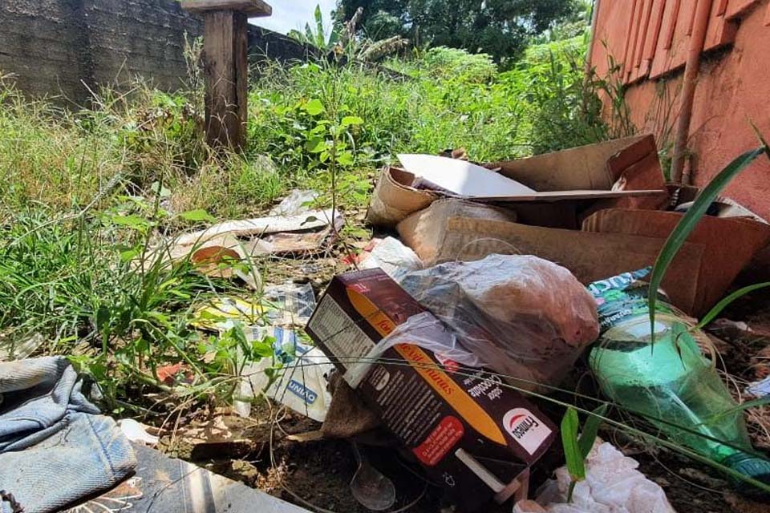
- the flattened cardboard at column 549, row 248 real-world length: 425 mm.
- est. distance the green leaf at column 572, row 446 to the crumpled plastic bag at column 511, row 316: 165 mm.
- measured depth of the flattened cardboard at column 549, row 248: 808 mm.
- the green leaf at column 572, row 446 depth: 407 mm.
